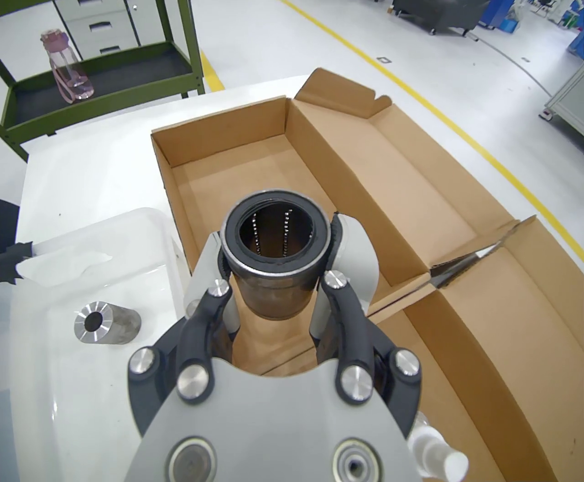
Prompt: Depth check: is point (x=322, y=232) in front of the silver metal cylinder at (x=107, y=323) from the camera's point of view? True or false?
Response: True

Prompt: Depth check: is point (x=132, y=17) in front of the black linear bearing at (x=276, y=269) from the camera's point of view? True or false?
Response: False

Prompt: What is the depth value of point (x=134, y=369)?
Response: 0.065 m

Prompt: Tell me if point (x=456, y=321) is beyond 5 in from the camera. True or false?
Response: True

